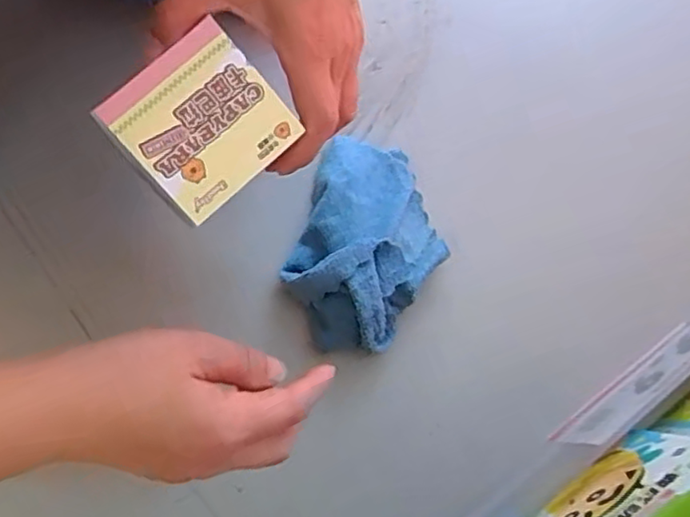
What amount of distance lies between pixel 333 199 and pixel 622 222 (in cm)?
76.3

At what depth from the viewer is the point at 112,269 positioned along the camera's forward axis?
1.466 feet

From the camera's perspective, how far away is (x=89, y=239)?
0.45 meters

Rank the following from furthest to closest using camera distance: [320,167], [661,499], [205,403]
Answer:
1. [320,167]
2. [205,403]
3. [661,499]

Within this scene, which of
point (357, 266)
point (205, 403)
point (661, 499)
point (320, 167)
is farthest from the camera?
point (320, 167)

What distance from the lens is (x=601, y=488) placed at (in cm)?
23.8

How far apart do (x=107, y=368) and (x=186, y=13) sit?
16.2 cm

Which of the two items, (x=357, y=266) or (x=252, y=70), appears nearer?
(x=252, y=70)

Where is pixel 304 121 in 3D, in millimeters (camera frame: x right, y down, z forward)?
(-20, -65, 301)

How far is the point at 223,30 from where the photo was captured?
0.951 feet

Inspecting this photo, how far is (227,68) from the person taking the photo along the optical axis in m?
0.29

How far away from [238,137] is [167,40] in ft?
0.18

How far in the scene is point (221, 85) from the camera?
28.8 centimetres

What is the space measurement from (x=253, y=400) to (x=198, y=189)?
9.9cm

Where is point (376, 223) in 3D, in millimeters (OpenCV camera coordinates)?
(21, -23, 428)

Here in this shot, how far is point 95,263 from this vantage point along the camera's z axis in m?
0.45

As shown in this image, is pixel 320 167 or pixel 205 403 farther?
pixel 320 167

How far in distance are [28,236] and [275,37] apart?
0.26 m

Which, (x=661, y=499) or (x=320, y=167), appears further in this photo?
(x=320, y=167)

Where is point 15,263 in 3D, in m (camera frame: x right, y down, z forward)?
(-0.232, 0.003, 0.440)

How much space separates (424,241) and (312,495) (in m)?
0.31

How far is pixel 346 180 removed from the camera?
0.44 m

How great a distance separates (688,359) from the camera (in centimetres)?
28.0
